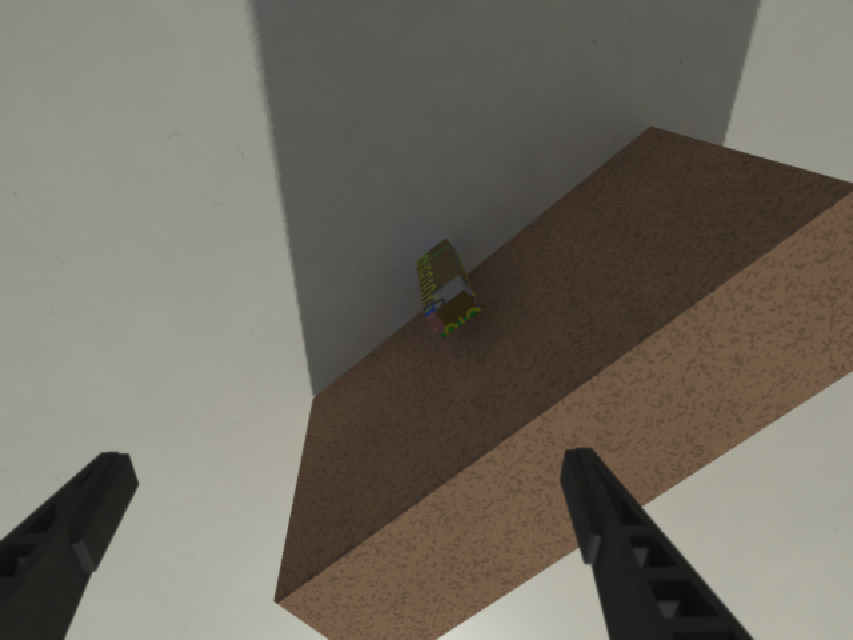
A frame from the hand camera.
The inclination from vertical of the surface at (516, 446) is 90°.
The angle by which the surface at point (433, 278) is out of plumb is 0°.
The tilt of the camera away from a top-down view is 25°.
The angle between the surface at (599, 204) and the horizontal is 90°.
